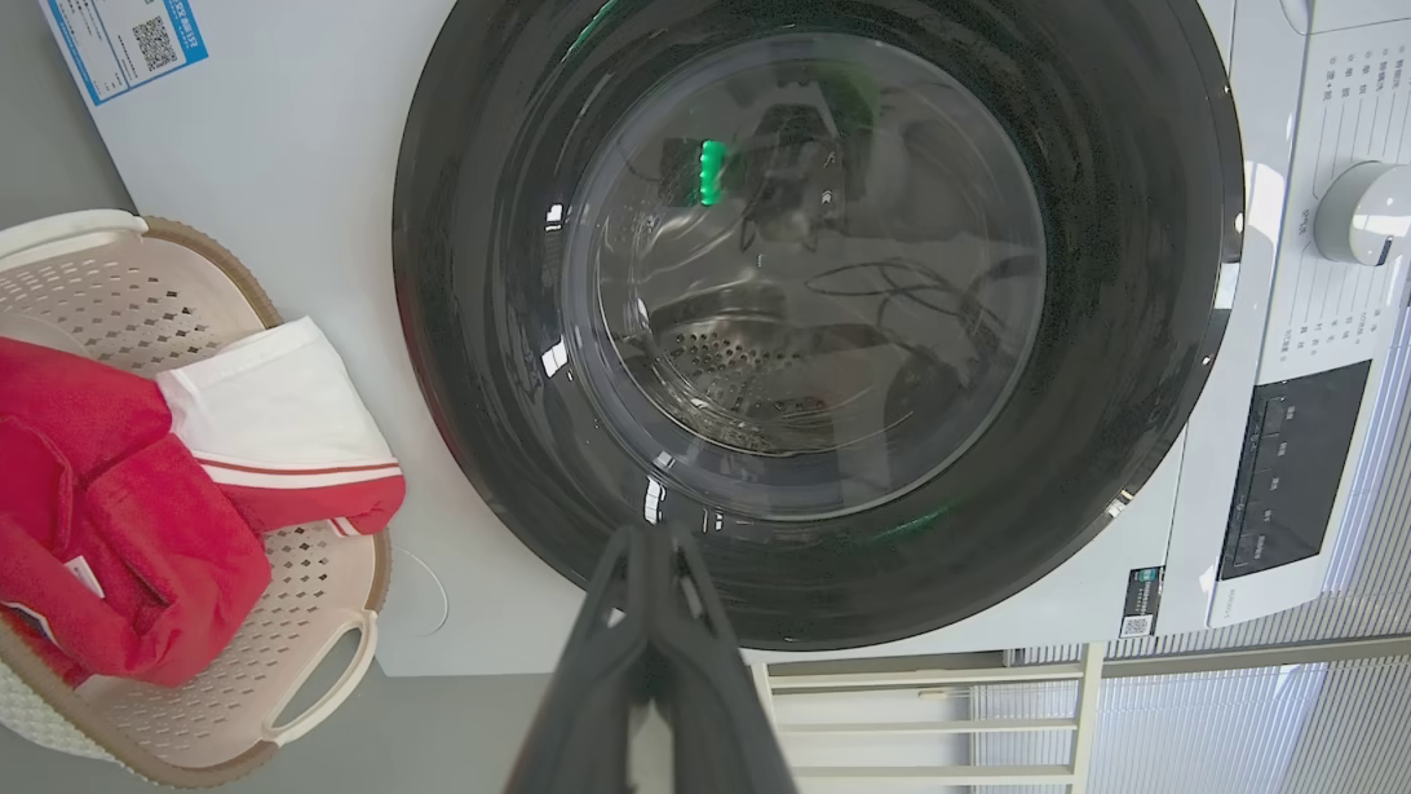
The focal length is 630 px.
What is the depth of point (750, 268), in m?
0.396
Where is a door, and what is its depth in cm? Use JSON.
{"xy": [460, 299], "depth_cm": 37.7}
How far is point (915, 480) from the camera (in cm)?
40.5
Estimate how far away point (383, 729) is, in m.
0.614
